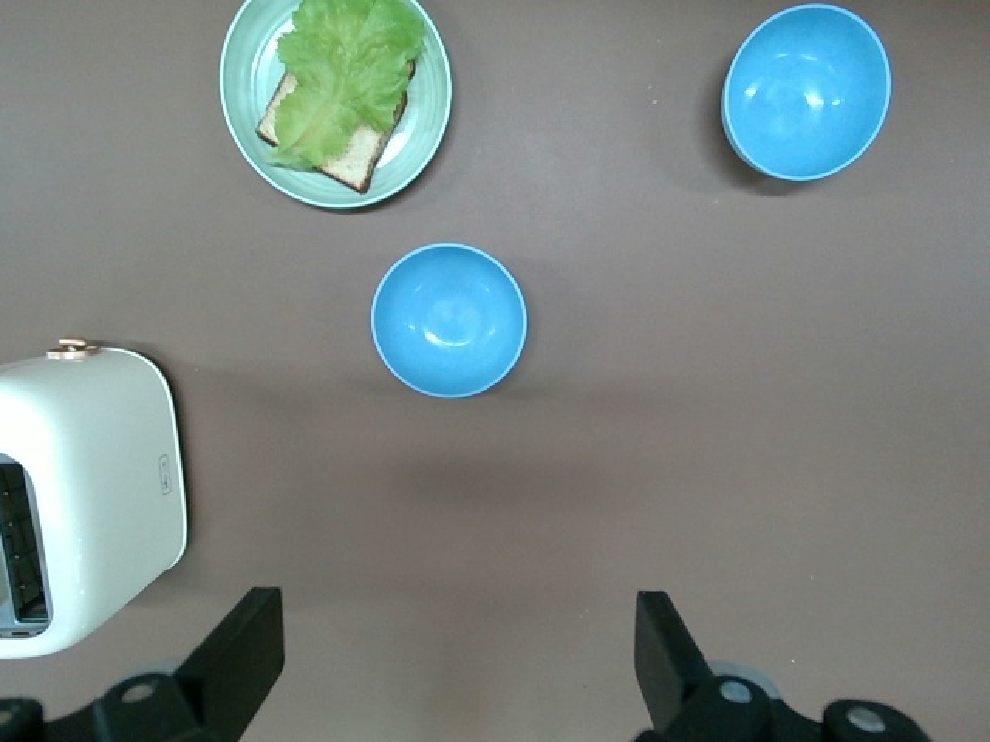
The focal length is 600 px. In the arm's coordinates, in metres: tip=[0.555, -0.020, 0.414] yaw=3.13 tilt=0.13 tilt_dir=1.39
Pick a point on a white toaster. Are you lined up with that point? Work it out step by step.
White toaster: at (90, 464)
Spot straight below the gripper: (497, 354)
Offset right in the image ≈ -0.316 m
Offset up in the image ≈ -0.064 m
Image right, in the arm's axes = (cos(yaw), sin(yaw)) = (cos(3.13), sin(3.13)) = (-1.000, 0.012)
Image up, in the arm's axes = (-sin(yaw), cos(yaw)) = (-0.012, -1.000)
Move = offset right * image right + offset up * image up = -0.316 * (-1.000, 0.012) + (-0.064) * (-0.012, -1.000) = (0.317, 0.060) m
New position = tip + move = (0.555, -0.020) + (0.317, 0.060) = (0.872, 0.040) m
Length of the move = sqrt(0.317^2 + 0.060^2) = 0.323 m
Lined up (within 0.02 m)? 0.323 >= 0.02, so no
